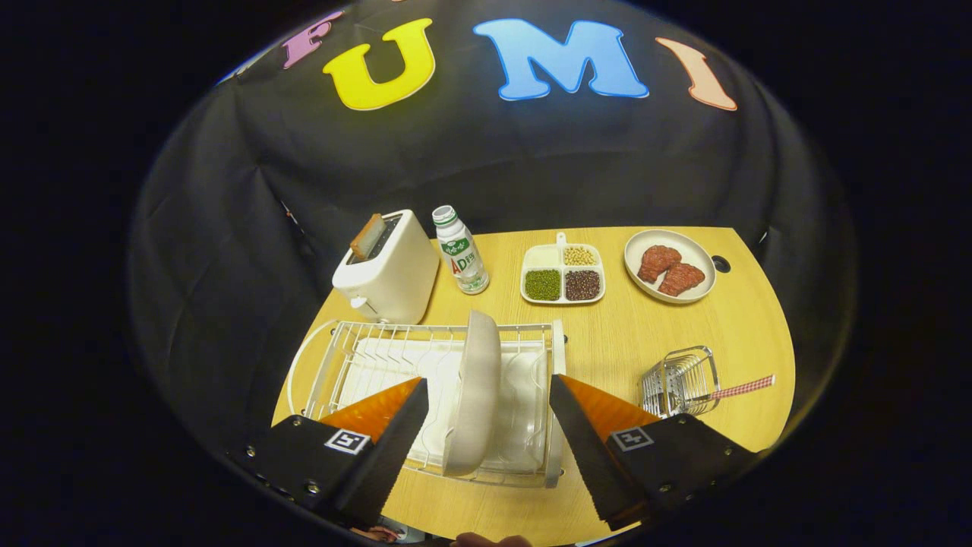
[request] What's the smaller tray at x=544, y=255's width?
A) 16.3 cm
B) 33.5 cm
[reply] A) 16.3 cm
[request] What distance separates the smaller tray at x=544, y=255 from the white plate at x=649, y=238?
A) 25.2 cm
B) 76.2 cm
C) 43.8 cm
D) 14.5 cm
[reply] A) 25.2 cm
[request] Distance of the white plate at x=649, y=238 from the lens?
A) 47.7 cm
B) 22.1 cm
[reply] A) 47.7 cm
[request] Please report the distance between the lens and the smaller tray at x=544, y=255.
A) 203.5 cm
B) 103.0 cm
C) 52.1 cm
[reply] C) 52.1 cm
